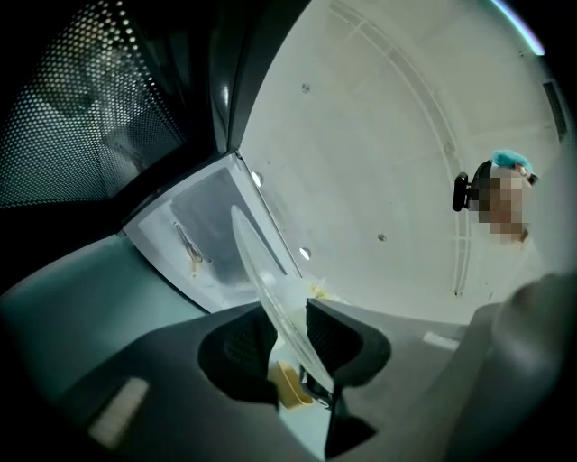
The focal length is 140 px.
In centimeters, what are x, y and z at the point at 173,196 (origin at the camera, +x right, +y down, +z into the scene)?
(-17.6, -5.5, 16.7)

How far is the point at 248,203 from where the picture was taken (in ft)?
0.755

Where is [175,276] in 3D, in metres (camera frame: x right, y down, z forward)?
(-0.213, 0.083, 0.204)

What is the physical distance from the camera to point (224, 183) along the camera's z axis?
212 millimetres

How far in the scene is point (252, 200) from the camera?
232 millimetres

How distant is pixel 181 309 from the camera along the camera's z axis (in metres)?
0.198

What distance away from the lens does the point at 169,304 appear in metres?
0.178

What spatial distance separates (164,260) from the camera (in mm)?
189

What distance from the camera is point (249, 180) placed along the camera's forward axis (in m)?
0.217

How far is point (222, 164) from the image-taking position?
0.188m

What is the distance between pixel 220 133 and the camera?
0.356 ft

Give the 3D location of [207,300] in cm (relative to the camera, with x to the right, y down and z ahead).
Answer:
(-17.6, 14.7, 25.0)
